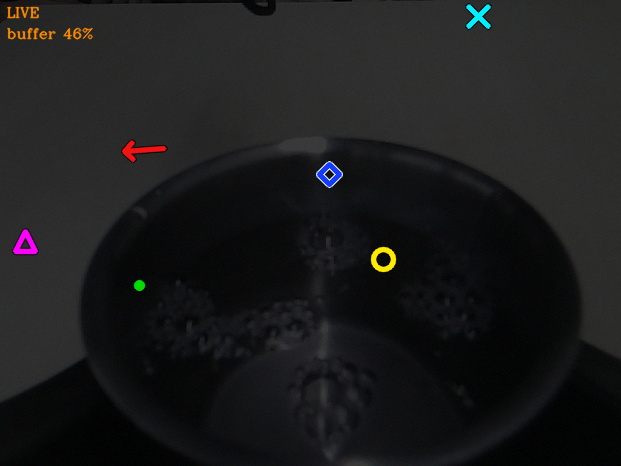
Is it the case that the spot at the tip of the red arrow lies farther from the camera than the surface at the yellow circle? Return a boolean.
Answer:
True
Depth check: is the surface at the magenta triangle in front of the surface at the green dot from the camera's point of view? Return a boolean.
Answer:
False
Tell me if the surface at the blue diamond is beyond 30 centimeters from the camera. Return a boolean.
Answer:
False
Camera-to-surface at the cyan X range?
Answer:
45.0 centimeters or so.
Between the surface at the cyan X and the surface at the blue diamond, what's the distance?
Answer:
Close to 38.8 centimeters.
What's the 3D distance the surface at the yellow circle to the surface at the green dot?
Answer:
I get 6.6 centimeters.
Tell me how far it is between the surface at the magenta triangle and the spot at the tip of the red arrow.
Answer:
Approximately 7.7 centimeters.
